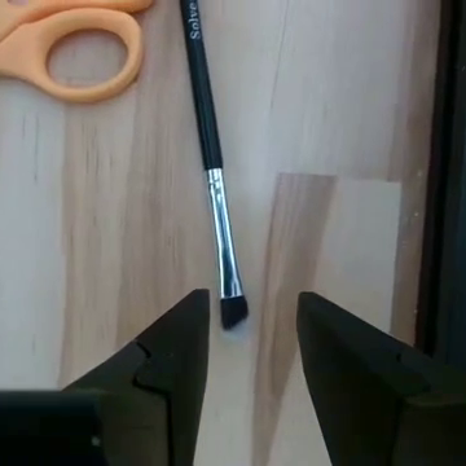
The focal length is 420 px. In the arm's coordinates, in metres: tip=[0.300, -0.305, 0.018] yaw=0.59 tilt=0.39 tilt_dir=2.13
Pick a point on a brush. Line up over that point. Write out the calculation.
Brush: pixel (233, 299)
Going straight down, the gripper lands at: (247, 296)
Gap right in the image ~ -0.005 m
Gap up in the image ~ -0.002 m
Image right, in the arm's axes = (cos(yaw), sin(yaw)) = (cos(0.59), sin(0.59)) = (0.831, 0.556)
Image up, in the arm's axes = (-sin(yaw), cos(yaw)) = (-0.556, 0.831)
Move = gap right * image right + gap up * image up = -0.005 * (0.831, 0.556) + (-0.002) * (-0.556, 0.831) = (-0.003, -0.004) m
New position = tip + move = (0.300, -0.305) + (-0.003, -0.004) = (0.297, -0.309) m
Distance to move = sqrt((-0.003)**2 + (-0.004)**2) = 0.005 m
Lined up before the move (within 0.02 m)? 0.005 < 0.02, so yes
